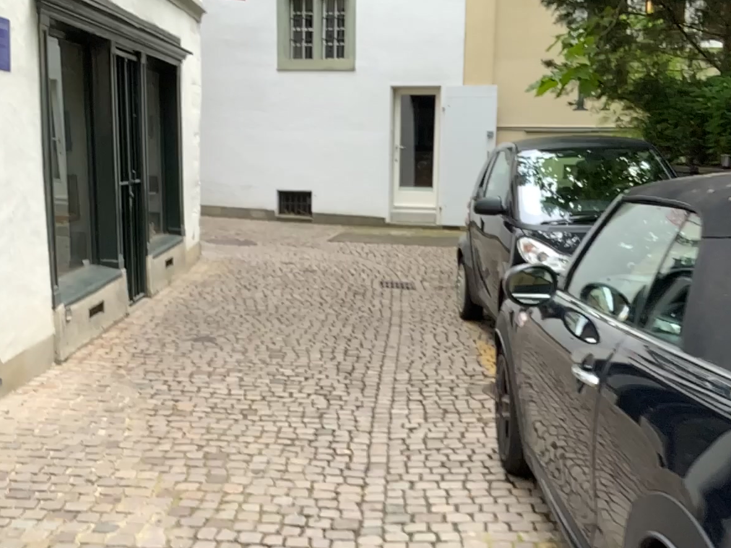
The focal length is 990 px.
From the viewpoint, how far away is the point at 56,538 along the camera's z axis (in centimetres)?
367

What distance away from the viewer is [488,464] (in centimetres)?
479

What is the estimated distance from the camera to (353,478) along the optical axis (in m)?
4.53

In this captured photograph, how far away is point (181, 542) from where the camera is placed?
369 centimetres

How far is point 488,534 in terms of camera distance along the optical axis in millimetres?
3884

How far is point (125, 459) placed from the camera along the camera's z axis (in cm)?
464

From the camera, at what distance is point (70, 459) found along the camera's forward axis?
15.1 feet

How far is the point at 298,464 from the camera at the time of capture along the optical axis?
4.69 m
